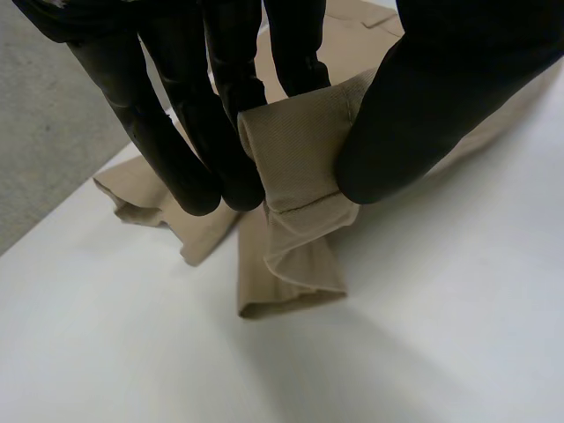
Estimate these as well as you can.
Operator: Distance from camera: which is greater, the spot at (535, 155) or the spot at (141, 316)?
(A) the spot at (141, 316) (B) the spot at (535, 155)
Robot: (A) the spot at (141, 316)
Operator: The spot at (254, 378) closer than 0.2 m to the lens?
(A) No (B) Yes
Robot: (A) No
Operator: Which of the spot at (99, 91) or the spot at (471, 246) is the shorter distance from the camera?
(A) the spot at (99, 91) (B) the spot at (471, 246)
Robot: (B) the spot at (471, 246)
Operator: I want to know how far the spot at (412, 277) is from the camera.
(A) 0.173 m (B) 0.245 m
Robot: (B) 0.245 m
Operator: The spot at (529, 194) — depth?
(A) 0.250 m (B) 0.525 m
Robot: (A) 0.250 m
